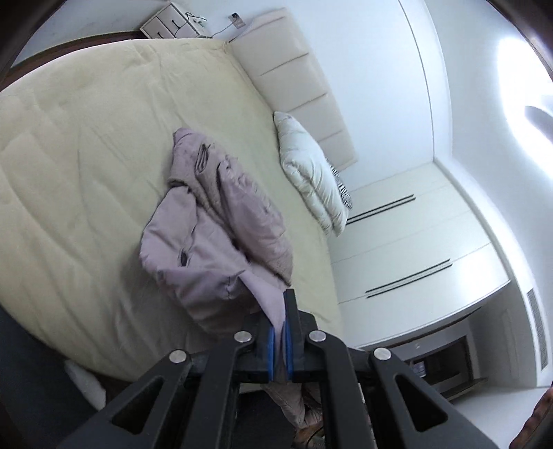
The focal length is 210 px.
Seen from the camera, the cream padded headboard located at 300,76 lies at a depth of 144.2 cm.
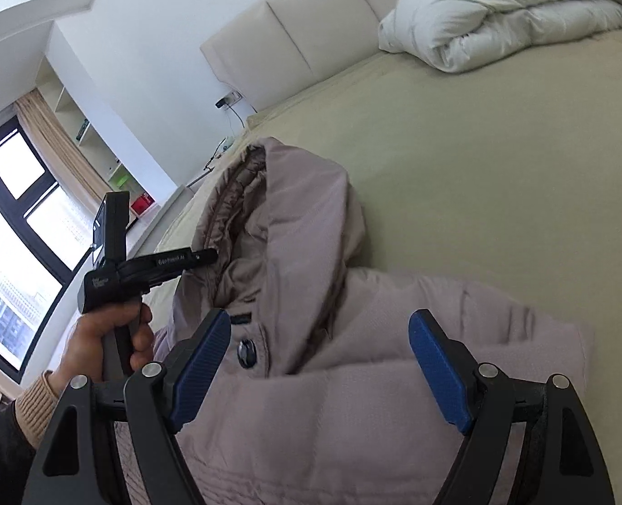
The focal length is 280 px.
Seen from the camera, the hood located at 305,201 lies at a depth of 27.6 cm.
